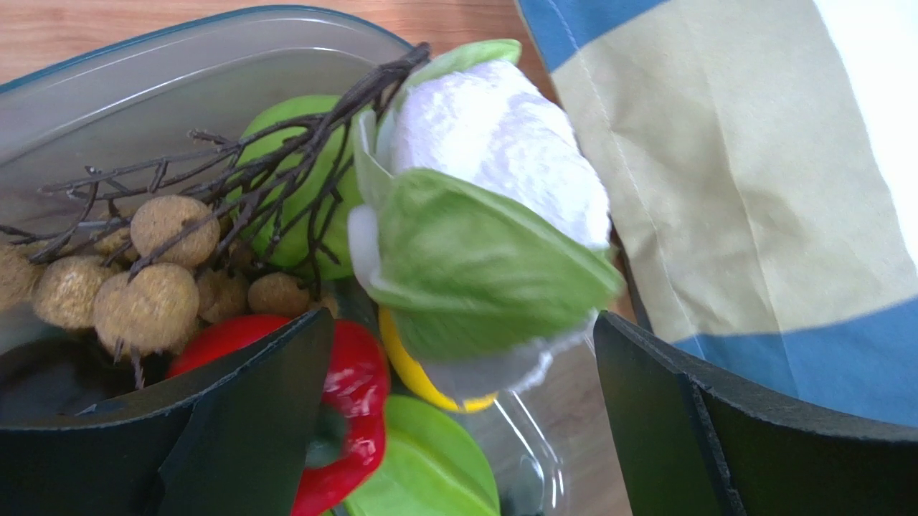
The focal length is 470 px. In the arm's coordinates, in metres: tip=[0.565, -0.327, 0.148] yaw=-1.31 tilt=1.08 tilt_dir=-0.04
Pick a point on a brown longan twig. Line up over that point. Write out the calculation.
Brown longan twig: at (140, 279)
Going straight down, the gripper lands at: (463, 321)
Offset right in the picture: about -0.089 m
Offset up in the picture: about 0.010 m
Picture right, in the arm's axes = (cos(yaw), sin(yaw)) = (cos(-1.31), sin(-1.31)) = (0.258, -0.966)
Picture up, in the arm's axes = (-sin(yaw), cos(yaw)) = (0.966, 0.258)
Move = offset right * picture right + offset up * picture up = -0.089 * (0.258, -0.966) + 0.010 * (0.966, 0.258) = (-0.013, 0.089) m
New position = tip + move = (0.565, -0.327) + (-0.013, 0.089) = (0.552, -0.238) m
Distance to move = sqrt((-0.013)^2 + 0.089^2) = 0.090 m
Lined up before the move (within 0.02 m)? 0.090 >= 0.02, so no
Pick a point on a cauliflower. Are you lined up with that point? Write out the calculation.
Cauliflower: at (485, 140)
Going straight down, the gripper lands at: (463, 321)
Offset right in the picture: about -0.010 m, after correcting for the viewing angle (in raw pixels, the point is right of the landing spot)
Offset up in the picture: about 0.049 m
Picture right, in the arm's axes = (cos(yaw), sin(yaw)) = (cos(-1.31), sin(-1.31)) = (0.258, -0.966)
Picture up, in the arm's axes = (-sin(yaw), cos(yaw)) = (0.966, 0.258)
Move = offset right * picture right + offset up * picture up = -0.010 * (0.258, -0.966) + 0.049 * (0.966, 0.258) = (0.045, 0.022) m
New position = tip + move = (0.565, -0.327) + (0.045, 0.022) = (0.610, -0.305) m
Distance to move = sqrt(0.045^2 + 0.022^2) = 0.050 m
Lined up (within 0.02 m)? 0.050 >= 0.02, so no
